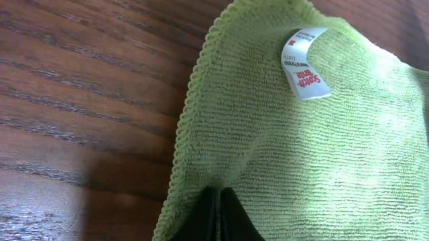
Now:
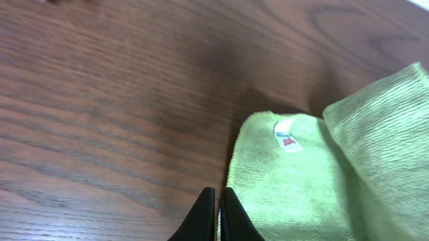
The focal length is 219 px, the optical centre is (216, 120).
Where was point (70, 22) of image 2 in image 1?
out of view
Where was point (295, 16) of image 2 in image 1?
out of view
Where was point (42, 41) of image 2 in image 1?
out of view
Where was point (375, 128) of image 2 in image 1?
out of view
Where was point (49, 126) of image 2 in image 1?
out of view
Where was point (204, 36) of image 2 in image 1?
out of view
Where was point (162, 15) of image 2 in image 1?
out of view
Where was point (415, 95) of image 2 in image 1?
out of view
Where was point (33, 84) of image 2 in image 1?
out of view
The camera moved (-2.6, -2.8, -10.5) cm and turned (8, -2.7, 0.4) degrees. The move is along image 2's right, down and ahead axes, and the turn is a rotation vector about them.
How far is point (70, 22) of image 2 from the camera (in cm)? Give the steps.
Match in image 1: out of view, so can't triangulate
Depth by eye ≈ 18.1 cm
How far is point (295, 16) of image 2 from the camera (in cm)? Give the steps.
Match in image 1: out of view, so can't triangulate
Depth by eye ≈ 26.1 cm
